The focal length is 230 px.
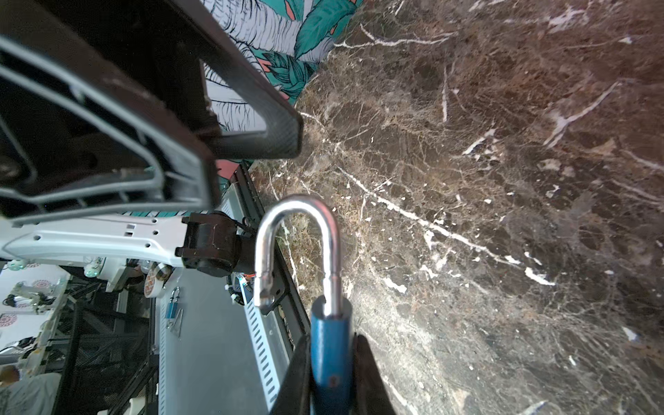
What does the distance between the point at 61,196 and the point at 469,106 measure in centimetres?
35.9

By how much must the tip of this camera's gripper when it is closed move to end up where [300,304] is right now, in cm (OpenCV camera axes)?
(-4.5, 8.2, 27.7)

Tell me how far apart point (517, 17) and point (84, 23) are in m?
0.409

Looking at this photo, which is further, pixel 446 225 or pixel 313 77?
pixel 313 77

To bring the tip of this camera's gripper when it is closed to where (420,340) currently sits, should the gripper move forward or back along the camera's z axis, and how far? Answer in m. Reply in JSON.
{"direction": "forward", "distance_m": 0.158}

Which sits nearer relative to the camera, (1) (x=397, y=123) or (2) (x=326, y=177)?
(1) (x=397, y=123)

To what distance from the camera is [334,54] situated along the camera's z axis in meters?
0.516

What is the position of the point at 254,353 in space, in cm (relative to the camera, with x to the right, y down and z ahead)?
(-12.9, 22.4, 40.2)

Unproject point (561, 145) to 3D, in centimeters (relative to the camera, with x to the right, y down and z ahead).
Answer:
(22.3, -6.3, 22.2)

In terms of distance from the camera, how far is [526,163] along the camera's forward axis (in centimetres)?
23.6

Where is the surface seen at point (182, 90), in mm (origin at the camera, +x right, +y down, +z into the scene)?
(-63, -50, 100)

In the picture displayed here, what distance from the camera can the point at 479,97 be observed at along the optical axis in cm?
28.6

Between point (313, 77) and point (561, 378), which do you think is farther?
point (313, 77)

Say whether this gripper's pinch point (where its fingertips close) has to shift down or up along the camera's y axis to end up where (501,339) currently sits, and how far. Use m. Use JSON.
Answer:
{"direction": "down", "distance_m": 0.055}

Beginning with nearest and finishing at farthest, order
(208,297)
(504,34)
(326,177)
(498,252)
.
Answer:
(498,252), (504,34), (326,177), (208,297)

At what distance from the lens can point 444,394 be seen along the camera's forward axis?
0.225 meters

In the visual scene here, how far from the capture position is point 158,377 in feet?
1.972

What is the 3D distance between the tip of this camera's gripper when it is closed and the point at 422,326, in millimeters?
200

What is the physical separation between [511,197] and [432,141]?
4.50 inches

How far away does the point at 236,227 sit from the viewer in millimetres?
392

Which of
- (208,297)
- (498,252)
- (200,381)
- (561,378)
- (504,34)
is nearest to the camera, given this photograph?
(561,378)

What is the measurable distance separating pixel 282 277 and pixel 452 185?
0.294 m

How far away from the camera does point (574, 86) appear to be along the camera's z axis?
229mm

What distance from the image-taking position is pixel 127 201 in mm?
66

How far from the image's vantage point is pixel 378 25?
0.449 metres

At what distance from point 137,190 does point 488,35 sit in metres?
0.411

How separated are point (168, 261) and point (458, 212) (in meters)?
0.387
